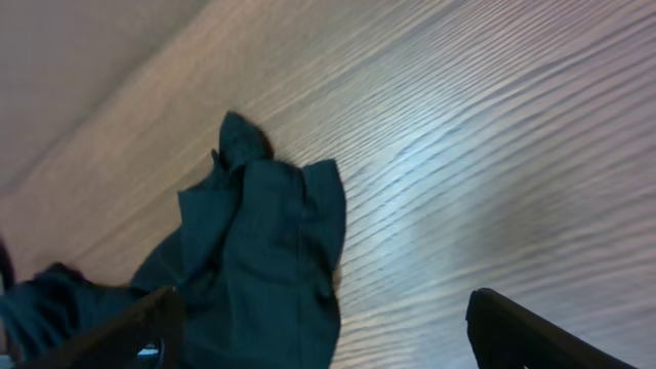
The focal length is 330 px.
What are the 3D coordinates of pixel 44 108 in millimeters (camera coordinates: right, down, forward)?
(-357, -95, 419)

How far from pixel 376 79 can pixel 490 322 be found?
262mm

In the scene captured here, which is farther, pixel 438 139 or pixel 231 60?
pixel 231 60

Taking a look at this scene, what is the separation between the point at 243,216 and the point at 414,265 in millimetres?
174

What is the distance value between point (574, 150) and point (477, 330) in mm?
229

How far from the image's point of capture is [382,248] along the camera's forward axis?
0.31m

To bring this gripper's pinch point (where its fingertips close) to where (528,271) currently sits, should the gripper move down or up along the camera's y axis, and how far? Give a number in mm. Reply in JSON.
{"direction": "down", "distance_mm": 35}

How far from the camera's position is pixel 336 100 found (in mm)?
324

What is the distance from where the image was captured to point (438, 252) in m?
0.29

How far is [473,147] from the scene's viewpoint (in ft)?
0.91

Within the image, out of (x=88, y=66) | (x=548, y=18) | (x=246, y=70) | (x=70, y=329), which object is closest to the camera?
(x=548, y=18)

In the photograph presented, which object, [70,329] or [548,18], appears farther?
[70,329]

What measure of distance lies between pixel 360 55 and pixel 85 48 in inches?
12.30

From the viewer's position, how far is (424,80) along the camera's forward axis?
29.3cm

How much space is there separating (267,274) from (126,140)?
0.27 m

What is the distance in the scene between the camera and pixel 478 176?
0.28 m

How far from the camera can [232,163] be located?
34.3 cm

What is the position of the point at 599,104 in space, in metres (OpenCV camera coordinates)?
(0.205, -0.059, 0.246)

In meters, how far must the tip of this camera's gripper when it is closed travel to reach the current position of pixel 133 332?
0.05

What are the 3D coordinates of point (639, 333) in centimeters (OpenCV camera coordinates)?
(22.6, 10.8, 23.8)

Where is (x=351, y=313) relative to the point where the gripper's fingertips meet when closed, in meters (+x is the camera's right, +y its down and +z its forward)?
(0.025, 0.090, 0.225)

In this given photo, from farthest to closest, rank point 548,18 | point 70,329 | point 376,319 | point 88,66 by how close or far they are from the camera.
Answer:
1. point 70,329
2. point 88,66
3. point 376,319
4. point 548,18

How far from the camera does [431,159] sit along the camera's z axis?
0.29 metres

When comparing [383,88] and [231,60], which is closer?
[383,88]

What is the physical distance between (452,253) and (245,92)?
0.27 meters

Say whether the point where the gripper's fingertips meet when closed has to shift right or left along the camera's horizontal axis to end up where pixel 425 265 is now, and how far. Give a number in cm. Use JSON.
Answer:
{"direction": "right", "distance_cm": 8.9}

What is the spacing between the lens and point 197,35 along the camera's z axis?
0.39 m
